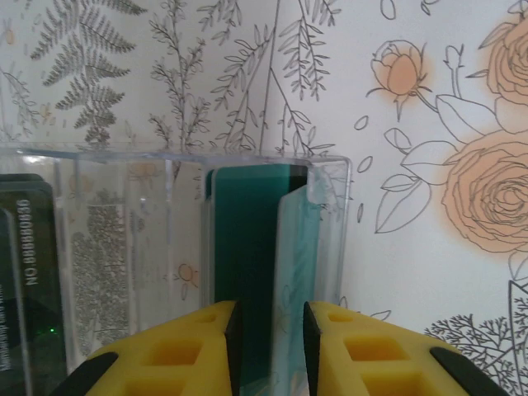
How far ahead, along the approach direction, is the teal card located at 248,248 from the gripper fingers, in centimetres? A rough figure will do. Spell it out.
One centimetre.
